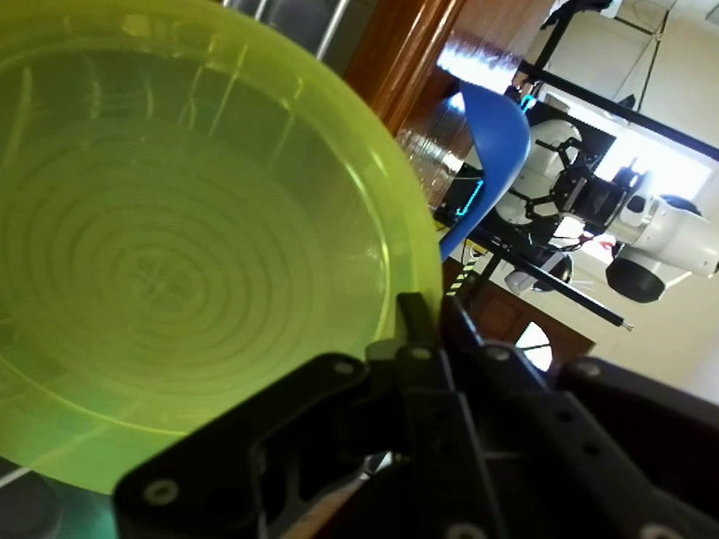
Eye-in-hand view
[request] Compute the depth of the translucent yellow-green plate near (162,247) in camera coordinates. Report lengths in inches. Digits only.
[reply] 7.8
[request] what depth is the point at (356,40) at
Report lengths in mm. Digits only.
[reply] 291
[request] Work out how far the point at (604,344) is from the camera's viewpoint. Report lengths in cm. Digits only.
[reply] 429.4
